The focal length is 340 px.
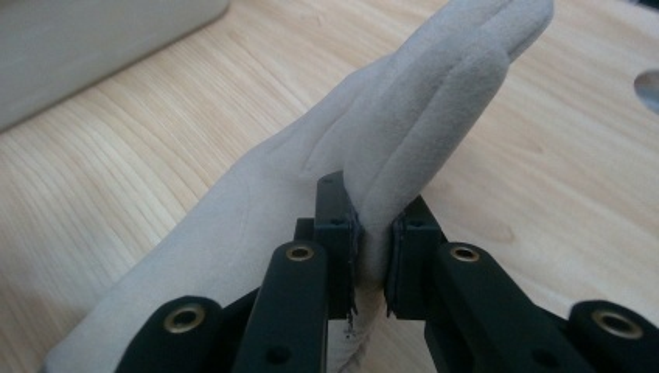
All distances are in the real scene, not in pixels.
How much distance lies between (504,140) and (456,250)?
16.4cm

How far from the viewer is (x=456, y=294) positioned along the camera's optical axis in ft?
0.20

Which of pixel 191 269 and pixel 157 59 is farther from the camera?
pixel 157 59

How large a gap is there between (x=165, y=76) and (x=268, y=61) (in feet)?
0.25

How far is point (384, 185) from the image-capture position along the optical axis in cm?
8.5

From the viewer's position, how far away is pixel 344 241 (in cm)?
7.9

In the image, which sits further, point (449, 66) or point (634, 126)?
point (634, 126)

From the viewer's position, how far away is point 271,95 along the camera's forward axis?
23.7 cm

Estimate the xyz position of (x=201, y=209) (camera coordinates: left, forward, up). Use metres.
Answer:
(0.070, 0.185, -0.013)

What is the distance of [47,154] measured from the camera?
0.715ft

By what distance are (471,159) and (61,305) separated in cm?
23.7

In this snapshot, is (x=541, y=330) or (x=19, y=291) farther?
(x=19, y=291)

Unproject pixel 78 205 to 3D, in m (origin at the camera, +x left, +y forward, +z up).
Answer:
(0.148, 0.198, -0.012)

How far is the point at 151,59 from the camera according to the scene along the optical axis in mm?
262

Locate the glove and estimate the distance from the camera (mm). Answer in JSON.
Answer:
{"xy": [420, 100], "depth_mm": 75}

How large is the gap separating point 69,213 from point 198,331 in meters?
0.19

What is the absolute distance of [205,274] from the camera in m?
0.16

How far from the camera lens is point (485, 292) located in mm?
61
